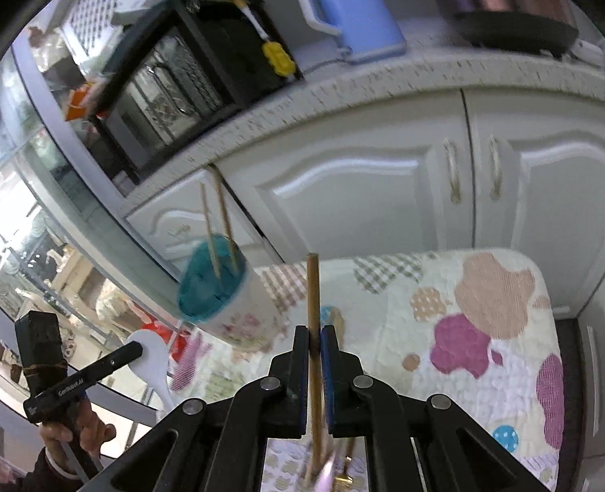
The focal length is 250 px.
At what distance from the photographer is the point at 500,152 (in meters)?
0.26

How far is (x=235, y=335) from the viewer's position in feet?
0.99

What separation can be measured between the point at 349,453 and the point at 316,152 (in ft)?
1.34

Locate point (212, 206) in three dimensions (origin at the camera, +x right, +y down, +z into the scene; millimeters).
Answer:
(-194, -88, 511)

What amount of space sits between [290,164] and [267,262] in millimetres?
285

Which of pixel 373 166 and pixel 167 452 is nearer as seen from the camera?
pixel 167 452

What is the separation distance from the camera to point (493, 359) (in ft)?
0.62

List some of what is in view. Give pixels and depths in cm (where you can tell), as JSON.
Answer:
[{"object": "cup", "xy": [222, 294]}, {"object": "single chopstick", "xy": [313, 290], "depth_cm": 13.2}, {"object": "white spoon", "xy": [152, 359], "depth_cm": 20.9}, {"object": "cloth", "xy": [488, 327], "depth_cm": 21.8}, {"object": "blue jug", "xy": [355, 19]}]

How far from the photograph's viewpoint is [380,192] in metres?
0.40

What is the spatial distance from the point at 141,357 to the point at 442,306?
1.163 feet

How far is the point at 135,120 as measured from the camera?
50.0 cm

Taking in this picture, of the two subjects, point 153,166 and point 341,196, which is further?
point 153,166

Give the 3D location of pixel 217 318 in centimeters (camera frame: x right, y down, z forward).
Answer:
(-10.1, 8.3, 27.4)

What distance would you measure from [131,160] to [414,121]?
2.535ft

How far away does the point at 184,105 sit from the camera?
44.3 centimetres

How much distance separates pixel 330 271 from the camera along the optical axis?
390 mm

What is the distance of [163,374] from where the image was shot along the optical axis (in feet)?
0.68

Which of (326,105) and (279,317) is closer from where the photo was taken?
(326,105)
